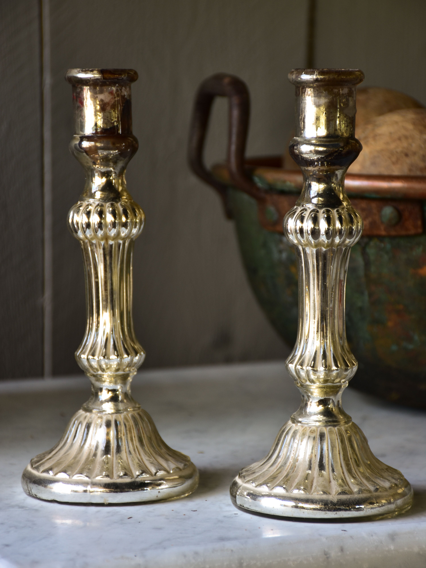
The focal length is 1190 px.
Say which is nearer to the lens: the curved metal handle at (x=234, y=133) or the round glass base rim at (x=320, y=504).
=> round glass base rim
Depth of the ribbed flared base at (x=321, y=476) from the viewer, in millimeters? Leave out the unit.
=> 674
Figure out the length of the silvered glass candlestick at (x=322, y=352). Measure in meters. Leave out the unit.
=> 0.255
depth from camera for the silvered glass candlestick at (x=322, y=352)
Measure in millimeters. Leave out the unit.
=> 680
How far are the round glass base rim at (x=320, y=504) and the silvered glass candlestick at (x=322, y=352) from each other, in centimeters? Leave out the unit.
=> 8.6
